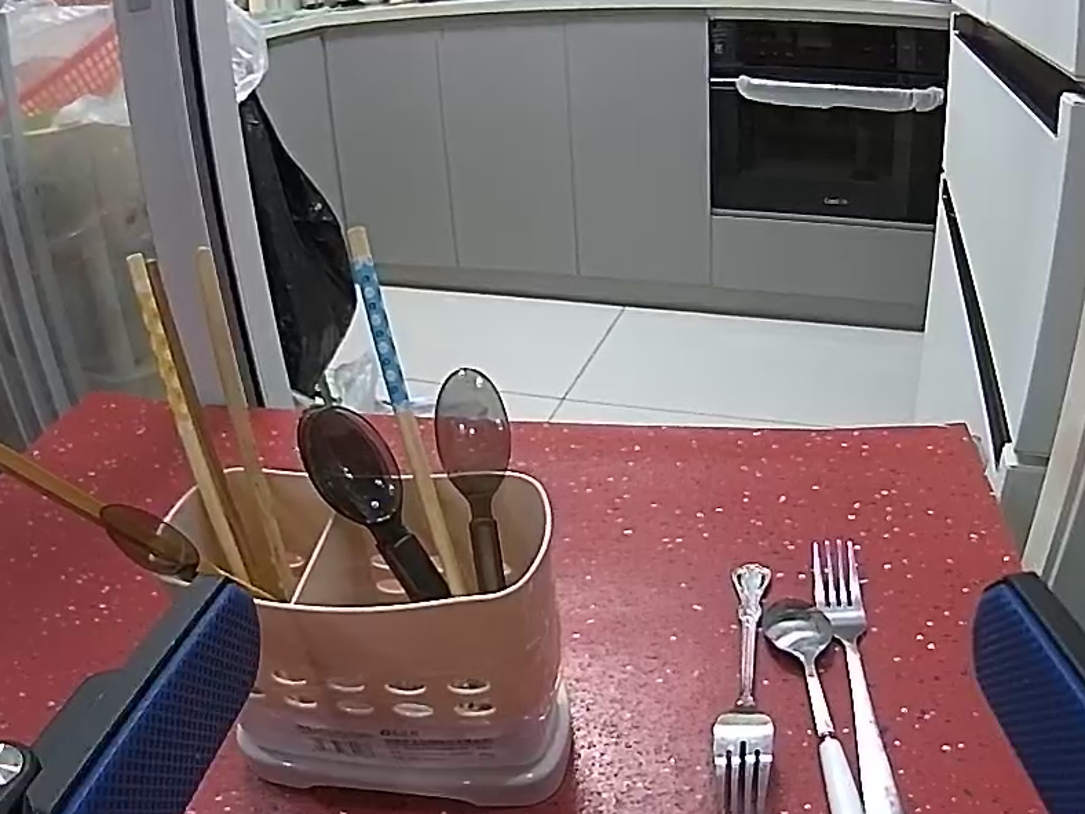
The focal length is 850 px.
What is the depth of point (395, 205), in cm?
221.1
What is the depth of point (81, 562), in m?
0.467
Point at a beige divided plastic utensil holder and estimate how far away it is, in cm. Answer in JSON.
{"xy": [386, 690], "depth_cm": 29.1}
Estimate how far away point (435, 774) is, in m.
0.317
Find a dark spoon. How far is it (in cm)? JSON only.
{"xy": [470, 411], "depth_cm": 33.6}
